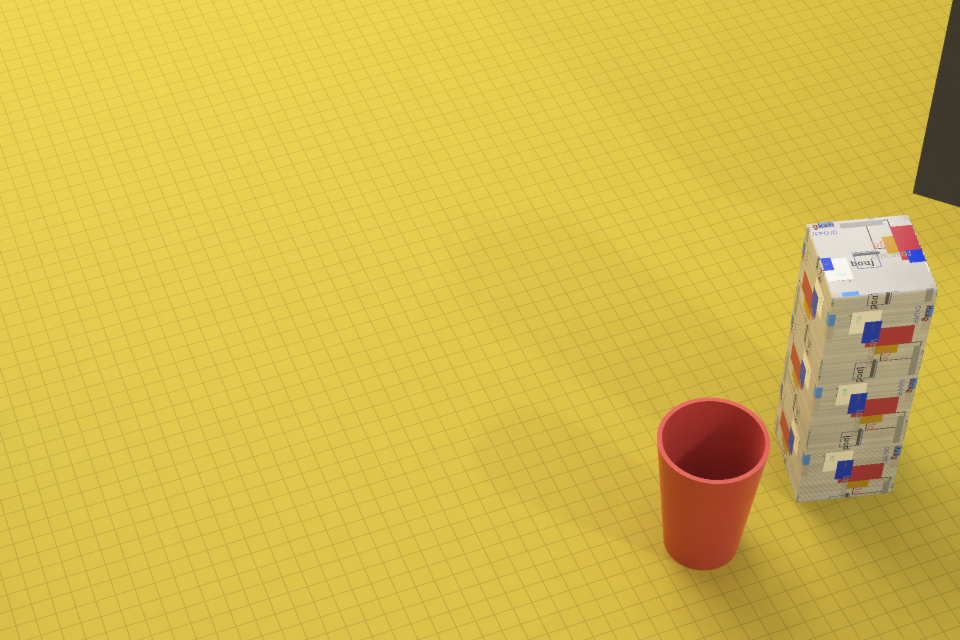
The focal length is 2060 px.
How far does the camera sit from the cup located at (710, 453)? (Unit: feet) Just the number.
Answer:
4
Could you estimate how far the box located at (853, 356) is from the camera? (Unit: feet) Just the number.
Answer:
4
How far is the spot at pixel (345, 392) from me, looking through this camera? (Unit: feet) Just the number.
Answer:
5
How far is the spot at pixel (929, 186) from where the picture was taken? (Unit: feet) Just the number.
Answer:
4
Estimate depth: the spot at pixel (601, 320). (Unit: feet) Just the number.
Answer:
5
